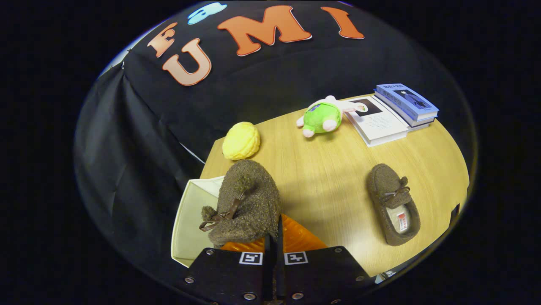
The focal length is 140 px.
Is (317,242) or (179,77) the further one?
(179,77)

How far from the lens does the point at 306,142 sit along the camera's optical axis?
47.6cm

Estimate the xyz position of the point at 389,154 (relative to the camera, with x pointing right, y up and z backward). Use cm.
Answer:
(34.1, 1.2, -30.6)

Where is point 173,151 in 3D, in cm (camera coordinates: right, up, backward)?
(-68.3, 5.1, -76.0)

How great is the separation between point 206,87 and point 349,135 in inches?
28.77

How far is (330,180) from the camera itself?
13.76 inches

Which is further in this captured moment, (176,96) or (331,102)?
(176,96)

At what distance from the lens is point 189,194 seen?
28.9cm

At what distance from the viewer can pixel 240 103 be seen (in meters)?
0.674

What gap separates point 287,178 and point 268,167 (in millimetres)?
93

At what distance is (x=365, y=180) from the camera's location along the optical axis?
0.303m

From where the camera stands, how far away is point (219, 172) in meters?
0.559

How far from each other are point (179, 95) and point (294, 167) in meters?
0.798

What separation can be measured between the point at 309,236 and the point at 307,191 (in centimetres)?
27.5

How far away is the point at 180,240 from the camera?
0.203 m

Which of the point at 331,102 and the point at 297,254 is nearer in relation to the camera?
the point at 297,254

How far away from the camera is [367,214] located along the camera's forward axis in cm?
24.6

